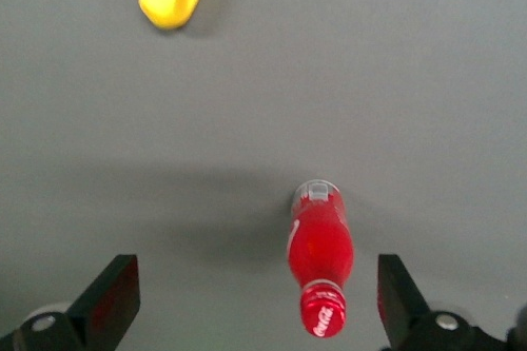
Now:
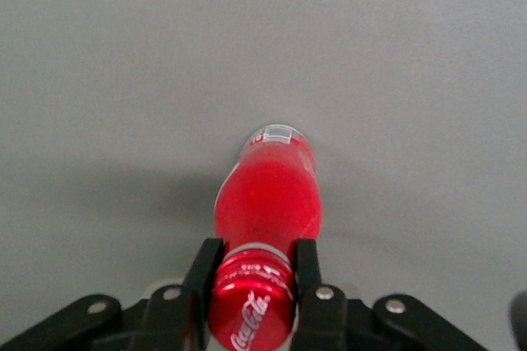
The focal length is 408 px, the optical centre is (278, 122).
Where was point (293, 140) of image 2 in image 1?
[330, 196]
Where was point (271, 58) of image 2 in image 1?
[308, 132]
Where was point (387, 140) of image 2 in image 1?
[393, 186]
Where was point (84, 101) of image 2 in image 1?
[175, 166]
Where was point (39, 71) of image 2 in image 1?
[142, 146]
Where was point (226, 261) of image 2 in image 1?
[306, 290]
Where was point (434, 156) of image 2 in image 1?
[428, 196]
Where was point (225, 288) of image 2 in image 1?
[309, 305]
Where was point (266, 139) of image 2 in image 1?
[311, 197]
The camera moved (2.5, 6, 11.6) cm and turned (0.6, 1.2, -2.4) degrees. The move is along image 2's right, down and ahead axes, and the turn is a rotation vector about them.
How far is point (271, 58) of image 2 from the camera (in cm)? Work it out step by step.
In image 1: (308, 132)
Lens distortion: small
Without the rotation = (308, 132) rotated by (-0.6, -1.2, 2.4) degrees = (299, 137)
Shift in y = 137 - 58 = 79 px
Pixels from centre = 137 - 122 = 15 px
Depth = (focal length * move down - pixels from centre * move ahead) / shift = (408 * 6 - 15 * 11.6) / 79 = (2448 - 174) / 79 = 2274 / 79 = 28.8 cm
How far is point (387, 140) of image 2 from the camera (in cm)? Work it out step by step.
In image 1: (393, 186)
Lens distortion: small
Without the rotation = (393, 186) rotated by (-0.6, -1.2, 2.4) degrees = (381, 195)
Shift in y = 195 - 140 = 55 px
Pixels from centre = 195 - 122 = 73 px
Depth = (focal length * move down - pixels from centre * move ahead) / shift = (408 * 6 - 73 * 11.6) / 55 = (2448 - 846.8) / 55 = 1601.2 / 55 = 29.1 cm
